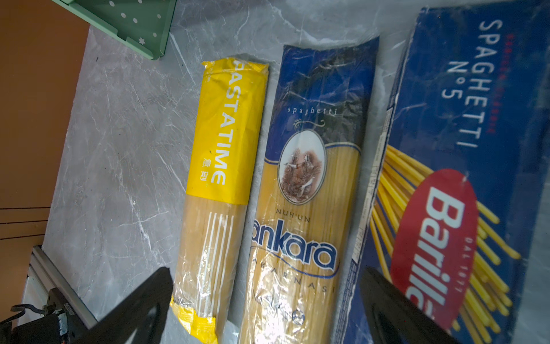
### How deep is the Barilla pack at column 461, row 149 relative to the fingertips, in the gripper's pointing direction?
3.1 cm along the approach axis.

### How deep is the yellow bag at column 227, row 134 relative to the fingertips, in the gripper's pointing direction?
12.8 cm along the approach axis.

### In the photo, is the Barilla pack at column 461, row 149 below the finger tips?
No.

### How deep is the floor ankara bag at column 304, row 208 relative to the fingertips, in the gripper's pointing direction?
5.7 cm along the approach axis.

